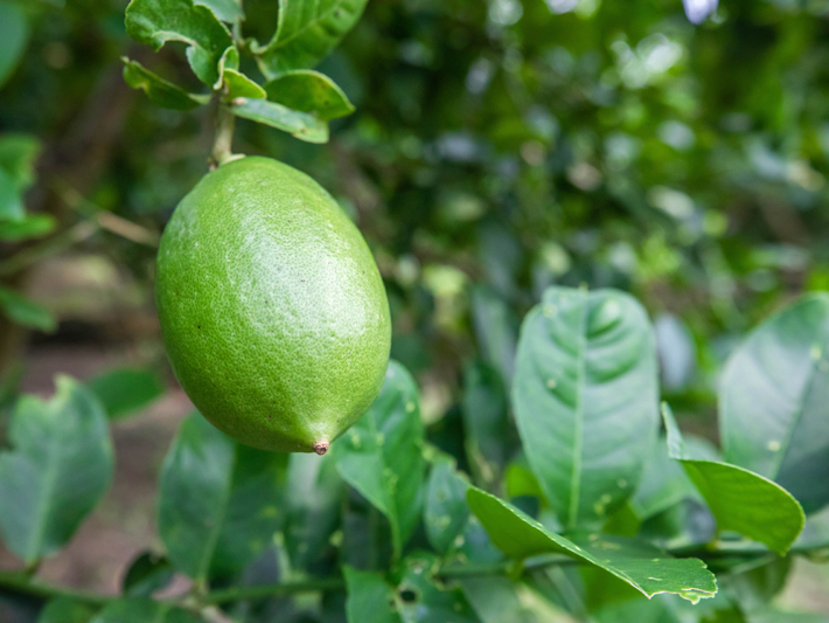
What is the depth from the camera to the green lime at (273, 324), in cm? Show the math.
Edges: (269, 158), (269, 451)
Actual size parallel to the image plane ≈ 7.9 cm
Size in the image = 451 - 158 = 293 px
Focal length ≈ 1210 px
Depth = focal length · actual size / size in the image = 1210 · 7.9 / 293 = 32.6 cm
